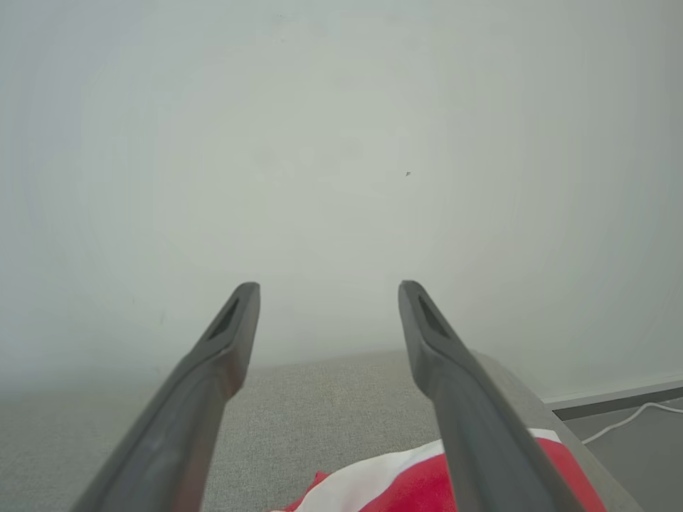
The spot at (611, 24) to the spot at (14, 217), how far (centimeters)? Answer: 81.8 cm
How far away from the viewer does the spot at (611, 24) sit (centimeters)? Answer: 44.1 cm
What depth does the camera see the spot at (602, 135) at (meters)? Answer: 0.492 m
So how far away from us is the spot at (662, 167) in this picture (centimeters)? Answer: 51.9 cm
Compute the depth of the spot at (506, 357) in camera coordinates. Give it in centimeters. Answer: 61.3 cm
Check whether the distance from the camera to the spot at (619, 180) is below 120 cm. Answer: yes
